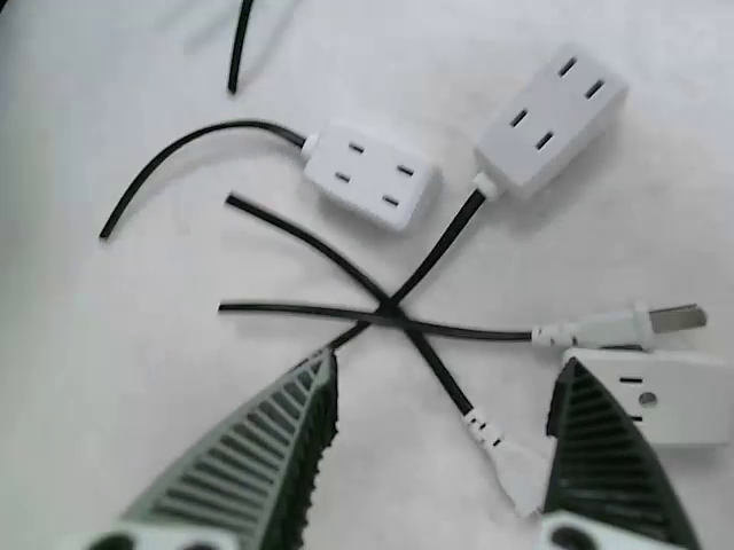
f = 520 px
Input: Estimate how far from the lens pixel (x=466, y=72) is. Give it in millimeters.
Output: It's about 205mm away.
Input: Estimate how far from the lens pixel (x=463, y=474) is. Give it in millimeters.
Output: It's about 201mm away.
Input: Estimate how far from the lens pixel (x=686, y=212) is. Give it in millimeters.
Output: It's about 180mm away.
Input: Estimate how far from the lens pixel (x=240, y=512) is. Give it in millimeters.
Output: It's about 81mm away.
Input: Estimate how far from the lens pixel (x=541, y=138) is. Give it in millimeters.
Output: It's about 178mm away.
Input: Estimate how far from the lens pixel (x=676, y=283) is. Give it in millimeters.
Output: It's about 181mm away.
